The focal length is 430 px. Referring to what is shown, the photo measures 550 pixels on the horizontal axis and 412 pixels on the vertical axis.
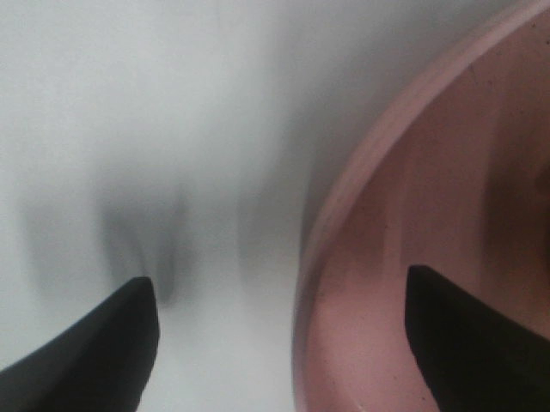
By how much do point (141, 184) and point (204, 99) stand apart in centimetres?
3.0

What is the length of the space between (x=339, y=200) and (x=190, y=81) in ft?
0.182

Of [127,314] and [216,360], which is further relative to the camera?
[216,360]

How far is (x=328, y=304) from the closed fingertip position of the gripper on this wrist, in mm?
24

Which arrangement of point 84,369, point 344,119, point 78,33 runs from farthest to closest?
point 344,119 > point 78,33 > point 84,369

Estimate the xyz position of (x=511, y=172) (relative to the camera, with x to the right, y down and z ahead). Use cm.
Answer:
(7.4, -0.6, 13.5)

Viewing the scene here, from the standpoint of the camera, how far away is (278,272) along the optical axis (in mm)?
141

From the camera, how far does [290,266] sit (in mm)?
142

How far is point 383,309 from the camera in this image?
14.2 cm

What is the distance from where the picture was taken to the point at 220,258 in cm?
13.6

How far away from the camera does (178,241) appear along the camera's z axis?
131mm

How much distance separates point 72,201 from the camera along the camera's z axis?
121 millimetres

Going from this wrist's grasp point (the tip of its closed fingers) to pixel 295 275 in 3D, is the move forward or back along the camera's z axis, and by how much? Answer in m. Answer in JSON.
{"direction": "forward", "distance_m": 0.023}

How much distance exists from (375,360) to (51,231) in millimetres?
111

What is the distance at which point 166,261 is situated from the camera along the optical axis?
13.2cm

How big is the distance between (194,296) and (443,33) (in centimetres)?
10.9

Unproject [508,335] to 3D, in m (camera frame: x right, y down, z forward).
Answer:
(0.044, 0.027, 0.082)

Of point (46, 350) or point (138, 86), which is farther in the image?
point (138, 86)

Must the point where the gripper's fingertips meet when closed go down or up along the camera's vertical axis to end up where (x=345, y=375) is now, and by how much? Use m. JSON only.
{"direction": "down", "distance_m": 0.032}

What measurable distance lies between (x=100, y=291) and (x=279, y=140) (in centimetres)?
7.1

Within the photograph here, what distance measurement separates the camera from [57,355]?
0.079 metres

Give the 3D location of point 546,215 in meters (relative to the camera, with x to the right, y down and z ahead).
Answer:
(0.089, 0.008, 0.142)

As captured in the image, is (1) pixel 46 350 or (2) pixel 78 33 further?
(2) pixel 78 33

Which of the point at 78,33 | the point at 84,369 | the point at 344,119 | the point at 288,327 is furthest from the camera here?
the point at 288,327

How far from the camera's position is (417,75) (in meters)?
0.127

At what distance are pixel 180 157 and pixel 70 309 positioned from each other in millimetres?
58

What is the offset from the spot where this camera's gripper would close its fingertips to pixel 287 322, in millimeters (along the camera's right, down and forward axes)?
(4, 14, 28)
